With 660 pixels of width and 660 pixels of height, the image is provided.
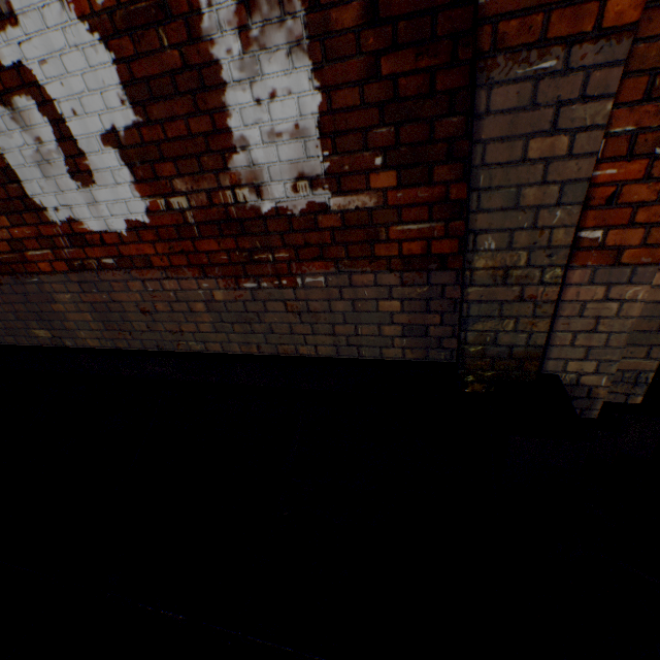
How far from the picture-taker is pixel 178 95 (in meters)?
1.70

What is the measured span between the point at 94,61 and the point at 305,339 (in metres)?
1.92

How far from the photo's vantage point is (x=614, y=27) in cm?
108

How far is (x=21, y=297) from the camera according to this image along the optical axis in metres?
2.90

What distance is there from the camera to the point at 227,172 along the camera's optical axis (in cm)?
186

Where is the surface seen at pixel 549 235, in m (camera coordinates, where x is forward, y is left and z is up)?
(1.47, -0.98, 0.42)

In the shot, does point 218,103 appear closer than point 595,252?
No

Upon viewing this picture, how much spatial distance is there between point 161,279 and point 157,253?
21 centimetres

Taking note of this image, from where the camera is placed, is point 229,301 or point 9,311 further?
point 9,311

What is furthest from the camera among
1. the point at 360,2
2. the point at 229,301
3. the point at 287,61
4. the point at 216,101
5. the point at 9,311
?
the point at 9,311

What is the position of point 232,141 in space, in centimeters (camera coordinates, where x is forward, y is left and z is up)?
(176, 52, 100)

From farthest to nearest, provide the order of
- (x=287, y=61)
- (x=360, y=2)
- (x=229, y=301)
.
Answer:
(x=229, y=301), (x=287, y=61), (x=360, y=2)

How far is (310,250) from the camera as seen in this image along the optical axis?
199 cm

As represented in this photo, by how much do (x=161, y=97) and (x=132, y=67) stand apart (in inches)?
7.0

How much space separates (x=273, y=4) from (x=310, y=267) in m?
1.20

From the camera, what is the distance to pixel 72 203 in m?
2.22

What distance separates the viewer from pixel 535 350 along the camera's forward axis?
5.90ft

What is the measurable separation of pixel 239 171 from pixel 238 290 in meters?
0.77

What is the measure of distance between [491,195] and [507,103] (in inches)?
13.0

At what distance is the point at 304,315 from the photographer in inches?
89.2

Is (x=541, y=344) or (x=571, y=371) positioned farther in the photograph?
(x=571, y=371)

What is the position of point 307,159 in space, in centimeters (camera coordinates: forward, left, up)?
(172, 12, 89)

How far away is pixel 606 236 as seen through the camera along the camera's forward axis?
1.50 m
